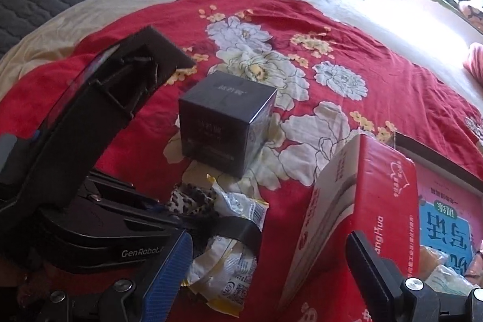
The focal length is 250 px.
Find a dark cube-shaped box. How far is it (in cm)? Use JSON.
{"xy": [223, 129], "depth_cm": 21.9}
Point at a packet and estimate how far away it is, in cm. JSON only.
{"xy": [231, 265], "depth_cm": 15.9}
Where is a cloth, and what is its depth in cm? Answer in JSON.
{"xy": [190, 200], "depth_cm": 18.8}
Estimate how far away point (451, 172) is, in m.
0.31
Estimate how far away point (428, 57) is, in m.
0.68
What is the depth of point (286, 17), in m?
0.49
